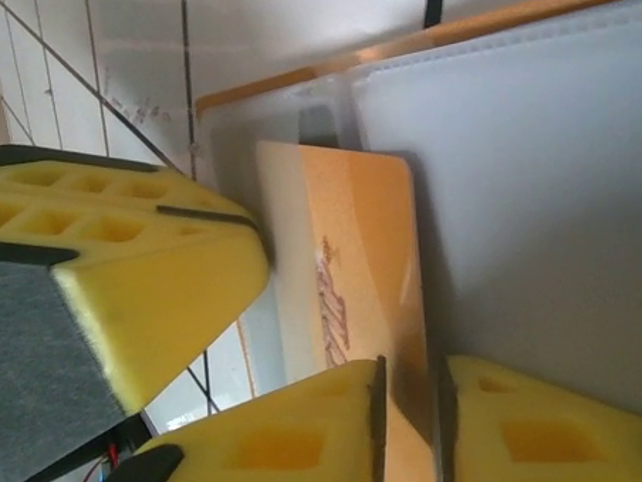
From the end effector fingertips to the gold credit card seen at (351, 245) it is 0.03 meters.
